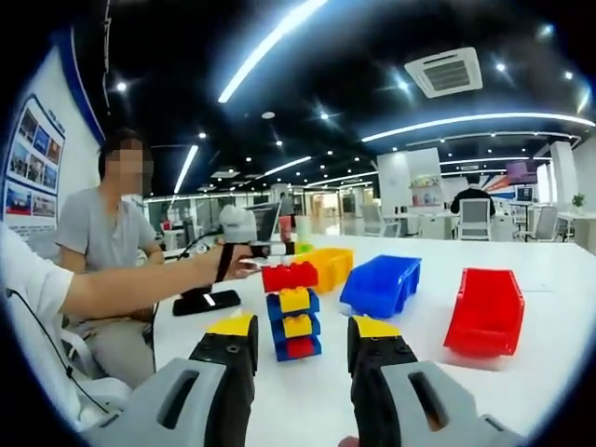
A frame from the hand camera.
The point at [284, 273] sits 0.7 feet from the camera.
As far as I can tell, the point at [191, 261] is 1.1 feet from the camera.
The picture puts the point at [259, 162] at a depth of 16.4 feet.
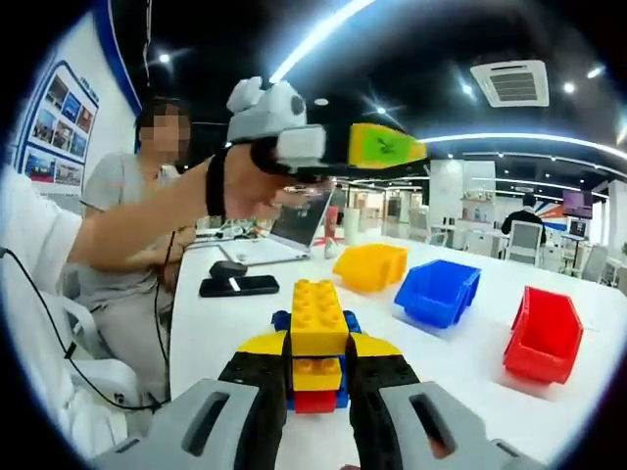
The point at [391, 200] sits 15.5 feet from the camera.
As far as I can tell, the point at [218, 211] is 0.7 feet from the camera.
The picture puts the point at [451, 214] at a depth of 13.5 feet.
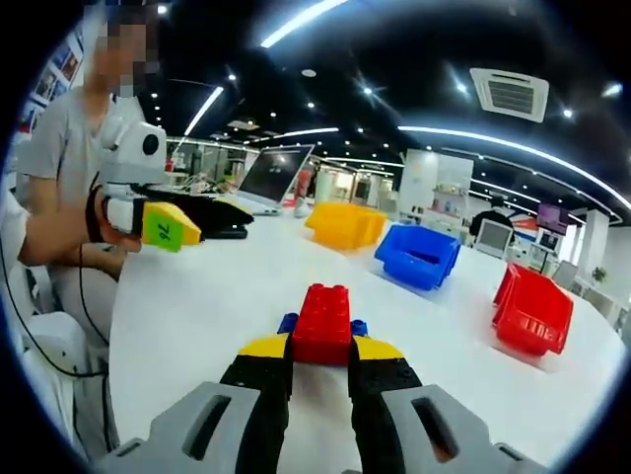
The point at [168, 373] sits 0.3 feet from the camera.
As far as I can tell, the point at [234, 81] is 9.2 feet from the camera.
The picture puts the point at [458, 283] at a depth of 1.1 feet.
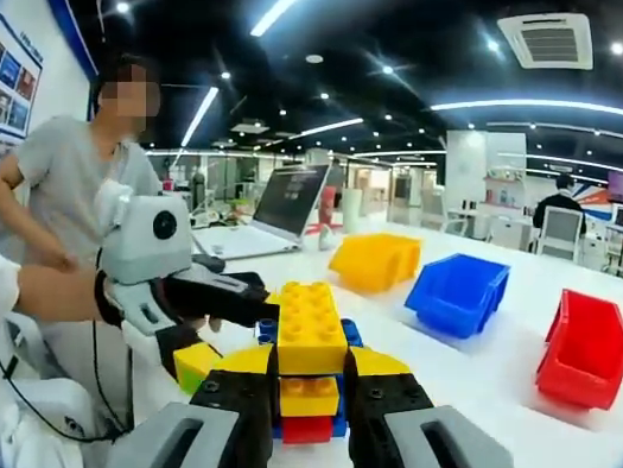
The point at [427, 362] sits 0.8 feet from the camera.
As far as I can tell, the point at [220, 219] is 3.6 feet from the camera.
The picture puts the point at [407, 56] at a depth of 7.9 feet.
